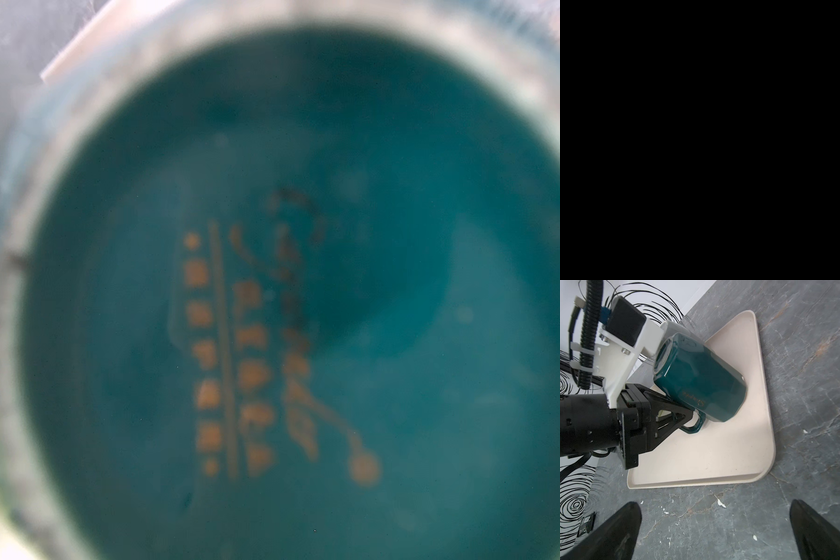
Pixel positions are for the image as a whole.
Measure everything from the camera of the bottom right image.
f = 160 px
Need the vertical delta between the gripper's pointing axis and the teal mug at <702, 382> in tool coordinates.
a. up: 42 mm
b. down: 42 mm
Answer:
a.
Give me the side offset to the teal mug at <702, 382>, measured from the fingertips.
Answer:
left: 17 mm
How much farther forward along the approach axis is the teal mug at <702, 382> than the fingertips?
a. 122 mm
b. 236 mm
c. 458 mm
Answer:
a.
